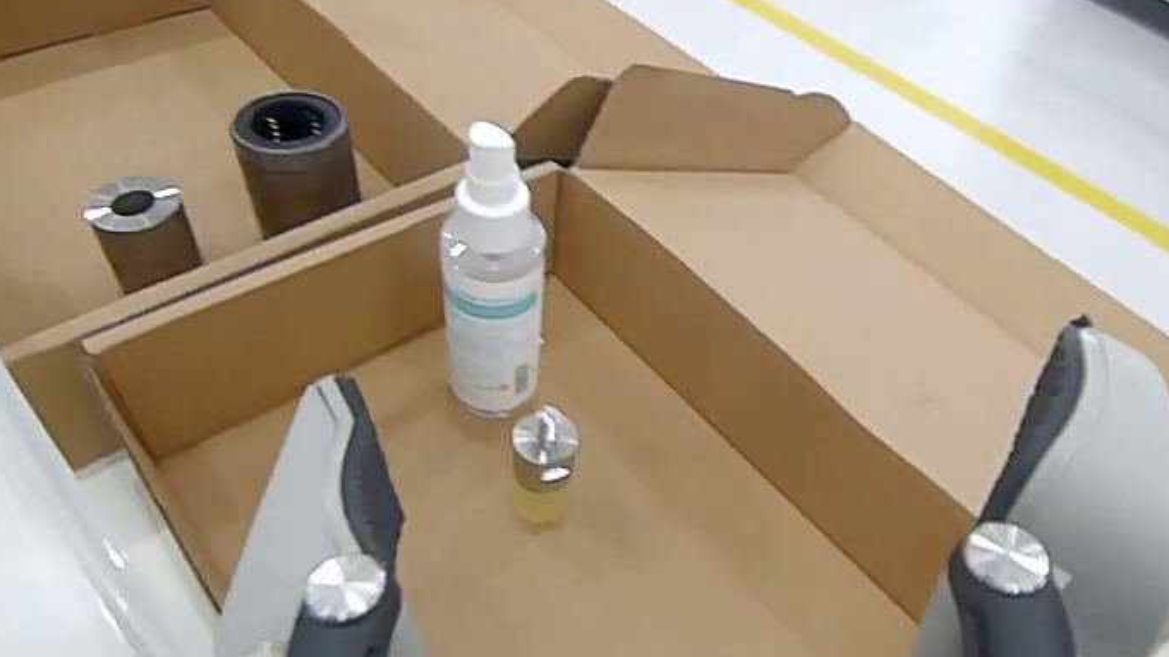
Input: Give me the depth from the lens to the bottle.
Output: 31.8 cm
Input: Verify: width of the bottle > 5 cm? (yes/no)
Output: no
